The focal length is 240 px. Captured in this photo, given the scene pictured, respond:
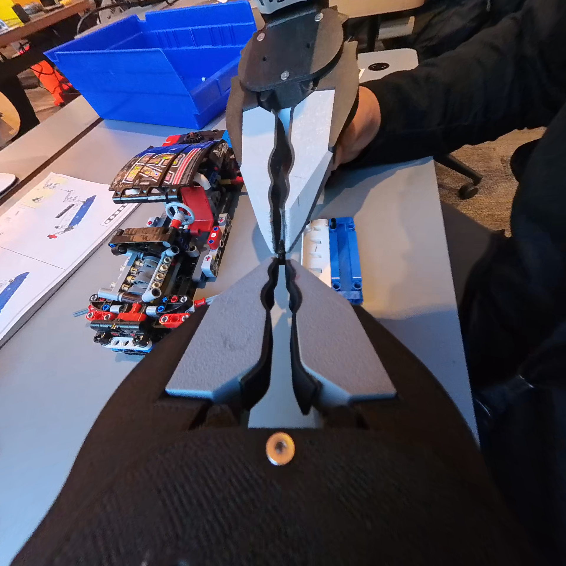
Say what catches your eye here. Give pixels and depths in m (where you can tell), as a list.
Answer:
- small black connector pin (280, 253)
- grey table (398, 245): 0.210 m

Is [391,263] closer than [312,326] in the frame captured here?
No

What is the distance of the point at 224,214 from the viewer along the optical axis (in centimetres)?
24.1

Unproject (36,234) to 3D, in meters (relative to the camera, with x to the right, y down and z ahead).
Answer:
(-0.303, -0.060, 0.292)

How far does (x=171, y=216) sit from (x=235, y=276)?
2.94 inches

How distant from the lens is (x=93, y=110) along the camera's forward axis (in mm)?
510

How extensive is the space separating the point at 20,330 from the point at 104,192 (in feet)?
0.65

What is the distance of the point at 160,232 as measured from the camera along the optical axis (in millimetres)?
185

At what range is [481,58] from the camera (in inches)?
9.03

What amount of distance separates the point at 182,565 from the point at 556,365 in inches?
7.87

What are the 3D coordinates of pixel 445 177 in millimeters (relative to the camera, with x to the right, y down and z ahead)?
(817, -532, 1192)

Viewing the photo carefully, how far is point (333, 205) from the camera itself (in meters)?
0.25

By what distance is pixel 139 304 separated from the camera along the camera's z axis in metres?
0.18

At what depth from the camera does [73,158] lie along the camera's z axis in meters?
0.40

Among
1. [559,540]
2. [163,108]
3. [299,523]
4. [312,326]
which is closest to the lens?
[299,523]

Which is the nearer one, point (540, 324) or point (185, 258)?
point (540, 324)

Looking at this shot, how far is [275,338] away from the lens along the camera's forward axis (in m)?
0.18

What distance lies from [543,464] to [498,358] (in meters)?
0.06
